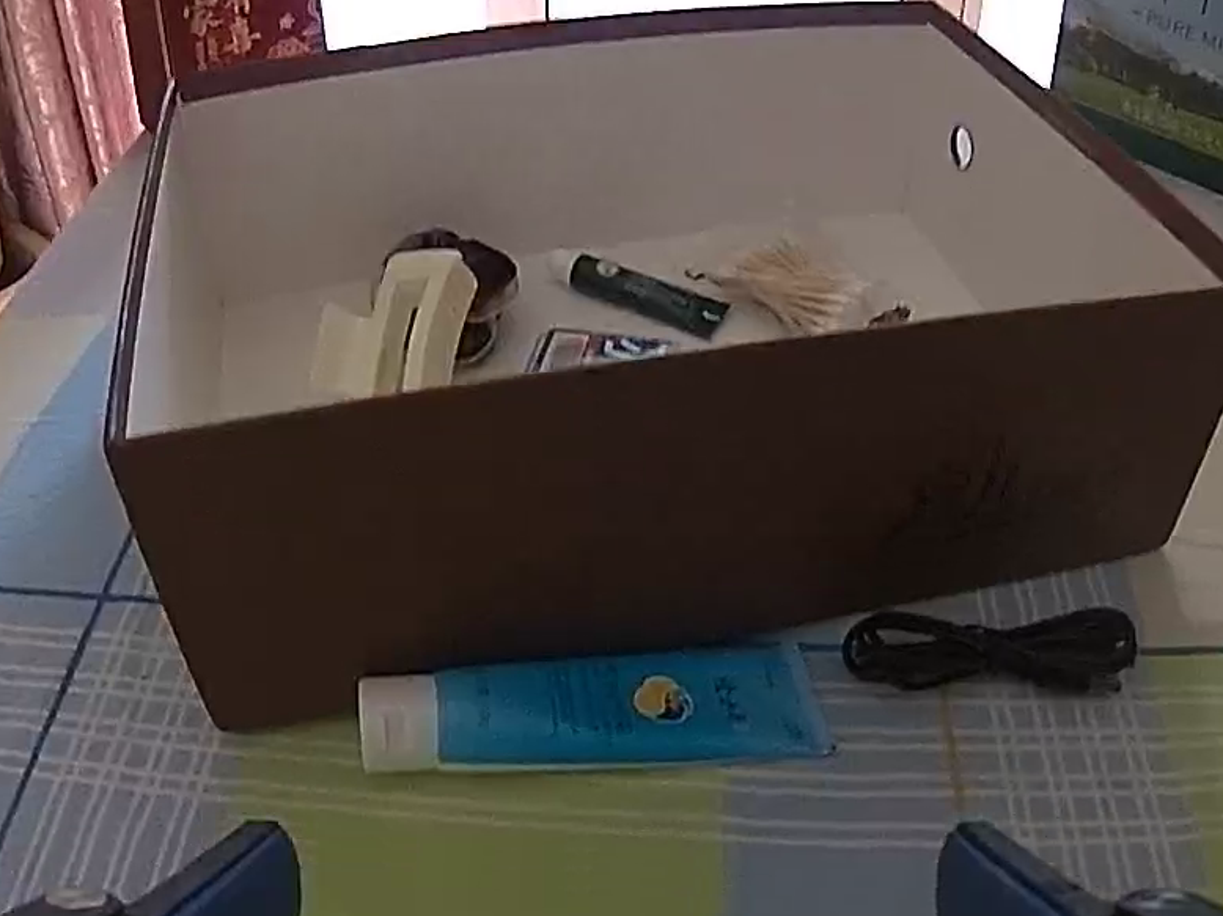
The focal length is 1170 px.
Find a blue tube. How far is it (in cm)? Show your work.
Pixel: (590, 710)
Edges: (359, 736), (815, 698)
Size in pixels = sqrt((815 - 359)^2 + (736 - 698)^2) = 458 px
True size: about 14.2 cm
Depth = focal length * true size / size in pixels = 1170 * 14.2 / 458 = 36.3 cm
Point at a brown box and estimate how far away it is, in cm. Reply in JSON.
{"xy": [645, 530], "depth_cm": 32.9}
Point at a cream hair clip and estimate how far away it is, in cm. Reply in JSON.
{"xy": [393, 326], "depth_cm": 43.4}
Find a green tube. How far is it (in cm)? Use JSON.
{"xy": [645, 294], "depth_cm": 50.1}
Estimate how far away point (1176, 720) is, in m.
0.356
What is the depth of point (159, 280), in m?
0.365
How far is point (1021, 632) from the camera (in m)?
0.364
